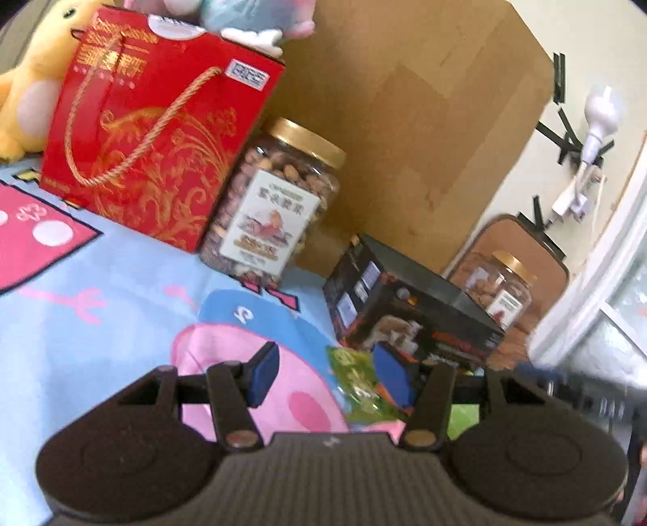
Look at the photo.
How far is the red gift box at 150,130 from me, looking through this camera?
A. 0.197 m
B. 0.351 m
C. 0.111 m
A. 0.197 m
How far is the dark open tin box at 409,312 from me, looking through this camera?
A. 0.271 m
B. 0.154 m
C. 0.479 m
A. 0.271 m
How far is the green snack packet from me, looking through this camera?
A. 2.481 m
B. 0.235 m
C. 1.131 m
D. 0.516 m
B. 0.235 m
How far is the gold-lidded nut jar from me, looking through this camera?
A. 0.252 m
B. 0.147 m
A. 0.252 m
How far is the wooden board from me, looking through this camera?
A. 0.361 m
B. 0.200 m
A. 0.361 m
What's the actual width across the gold-lidded nut jar?
A. 0.083 m
B. 0.118 m
A. 0.083 m
